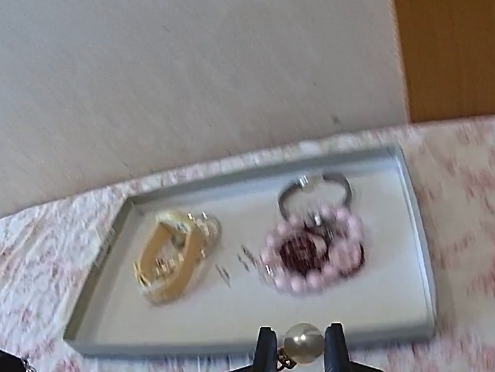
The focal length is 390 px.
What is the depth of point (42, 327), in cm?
34.1
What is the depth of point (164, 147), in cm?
48.0
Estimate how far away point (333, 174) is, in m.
0.370
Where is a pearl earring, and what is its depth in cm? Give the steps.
Location: (303, 341)
Opposite edges: (294, 326), (303, 364)
Apparent span = sqrt((303 - 294)^2 + (364 - 326)^2) = 39 px
Actual span: about 1.3 cm
Depth = focal length * actual span / apparent span = 390 * 1.3 / 39 = 13.0 cm
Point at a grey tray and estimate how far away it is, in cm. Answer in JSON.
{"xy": [420, 234], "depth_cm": 28.1}
